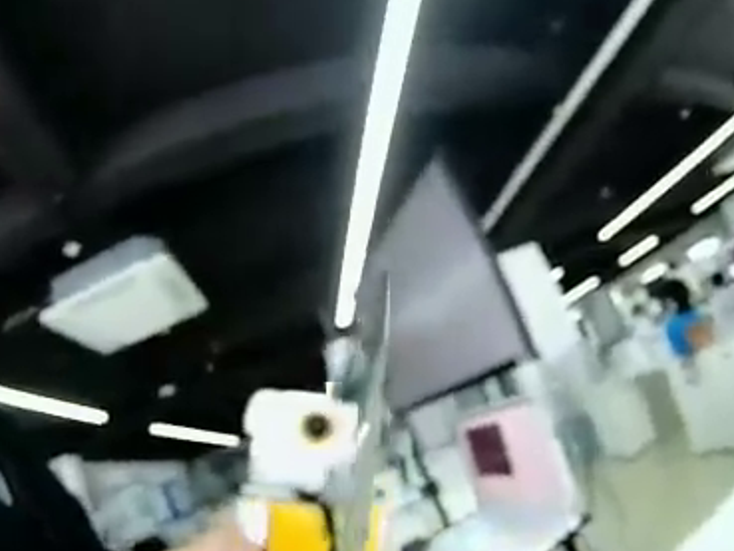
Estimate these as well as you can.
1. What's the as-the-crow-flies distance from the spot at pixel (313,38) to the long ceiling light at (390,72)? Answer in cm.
49.0 centimetres
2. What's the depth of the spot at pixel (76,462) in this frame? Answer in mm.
4001 millimetres
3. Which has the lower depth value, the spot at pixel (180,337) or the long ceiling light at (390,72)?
the long ceiling light at (390,72)
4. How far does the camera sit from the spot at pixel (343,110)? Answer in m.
2.328 metres
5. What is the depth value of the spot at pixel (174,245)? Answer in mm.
2703 millimetres
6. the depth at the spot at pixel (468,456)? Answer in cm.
88.7 centimetres
